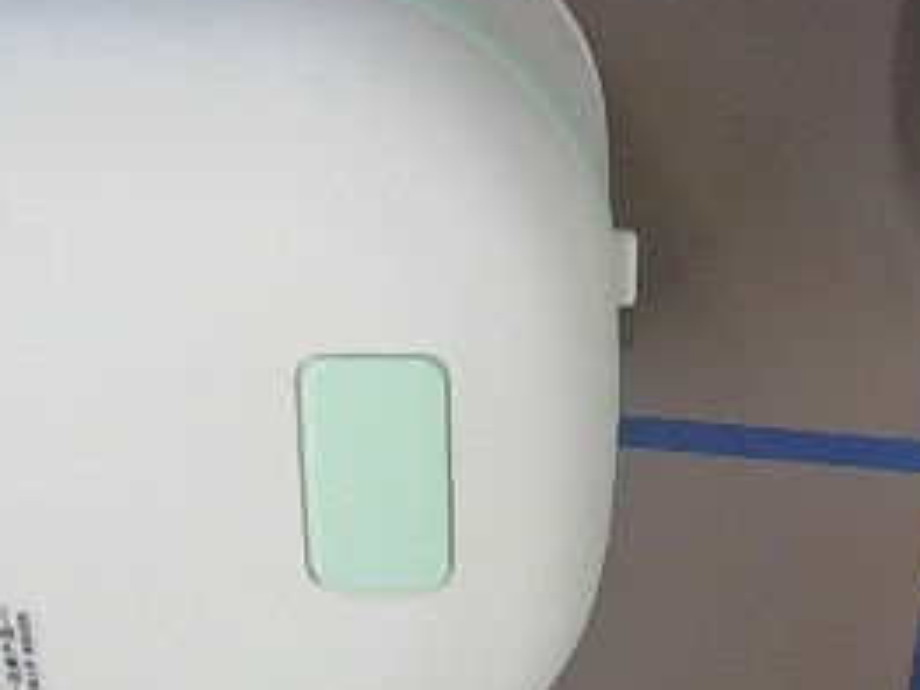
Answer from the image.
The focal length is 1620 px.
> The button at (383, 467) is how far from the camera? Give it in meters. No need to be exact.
0.27
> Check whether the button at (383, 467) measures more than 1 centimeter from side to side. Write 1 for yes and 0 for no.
1
